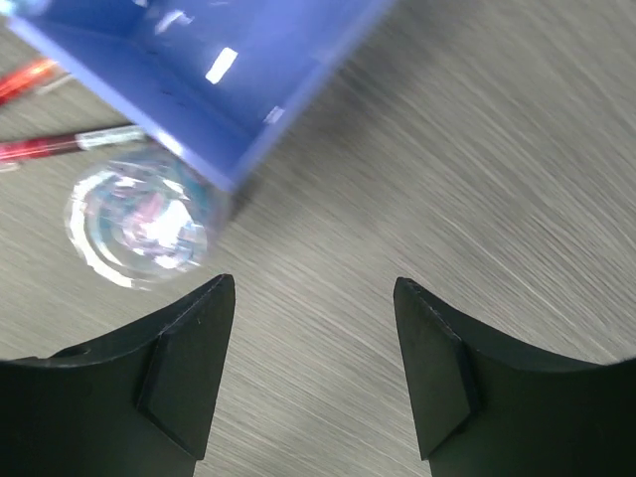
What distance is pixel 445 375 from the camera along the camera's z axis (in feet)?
0.286

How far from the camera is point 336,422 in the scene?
0.877 ft

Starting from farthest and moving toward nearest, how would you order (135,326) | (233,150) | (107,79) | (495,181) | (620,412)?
(495,181)
(233,150)
(107,79)
(135,326)
(620,412)

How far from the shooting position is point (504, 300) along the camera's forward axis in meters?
0.237

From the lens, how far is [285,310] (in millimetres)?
233

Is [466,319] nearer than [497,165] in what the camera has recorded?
Yes

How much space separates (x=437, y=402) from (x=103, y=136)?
185 mm

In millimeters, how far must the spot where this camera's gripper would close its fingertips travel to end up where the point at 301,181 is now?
73

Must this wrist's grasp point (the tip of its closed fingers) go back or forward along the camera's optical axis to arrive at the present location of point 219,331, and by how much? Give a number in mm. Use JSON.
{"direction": "back", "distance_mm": 21}

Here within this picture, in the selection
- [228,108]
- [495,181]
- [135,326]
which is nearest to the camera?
[135,326]

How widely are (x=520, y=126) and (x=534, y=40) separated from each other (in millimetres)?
40

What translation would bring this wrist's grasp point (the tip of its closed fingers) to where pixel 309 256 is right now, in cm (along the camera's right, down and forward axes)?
(-0.3, -0.7, 7.1)

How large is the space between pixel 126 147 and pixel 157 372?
149 mm

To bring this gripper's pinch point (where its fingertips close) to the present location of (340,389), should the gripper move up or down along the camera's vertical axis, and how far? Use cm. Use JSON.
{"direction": "down", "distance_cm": 8.2}

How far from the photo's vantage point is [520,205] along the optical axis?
21.5 centimetres

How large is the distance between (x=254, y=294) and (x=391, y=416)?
0.432 feet

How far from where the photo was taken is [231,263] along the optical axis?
0.220m

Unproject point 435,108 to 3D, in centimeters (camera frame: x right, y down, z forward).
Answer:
(5.8, -6.5, 19.4)

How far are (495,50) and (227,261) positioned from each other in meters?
0.175

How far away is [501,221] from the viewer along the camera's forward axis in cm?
21.8

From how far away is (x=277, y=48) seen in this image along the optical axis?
0.586 feet

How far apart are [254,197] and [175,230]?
0.057 m

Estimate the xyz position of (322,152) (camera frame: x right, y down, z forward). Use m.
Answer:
(0.001, -0.044, 0.200)

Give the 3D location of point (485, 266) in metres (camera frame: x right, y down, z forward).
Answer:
(0.098, 0.017, 0.228)

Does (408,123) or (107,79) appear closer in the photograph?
(107,79)

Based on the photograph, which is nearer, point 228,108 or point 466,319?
point 466,319

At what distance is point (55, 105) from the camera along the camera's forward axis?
0.608 ft
